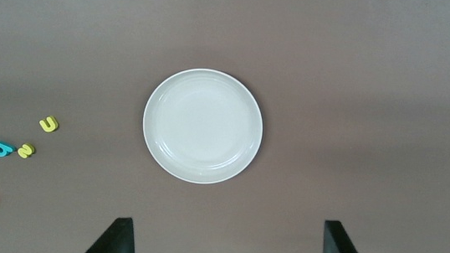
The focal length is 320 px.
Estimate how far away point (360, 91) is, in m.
0.549
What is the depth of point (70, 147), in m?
0.574
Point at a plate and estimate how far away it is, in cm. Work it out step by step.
Location: (201, 116)
Edge pixels: (143, 126), (262, 126)
Apparent size = 262 - 143 = 119 px
True size ≈ 19.9 cm
Distance = focal length × true size / apparent size = 320 × 19.9 / 119 = 53.5 cm
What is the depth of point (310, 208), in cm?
59.8
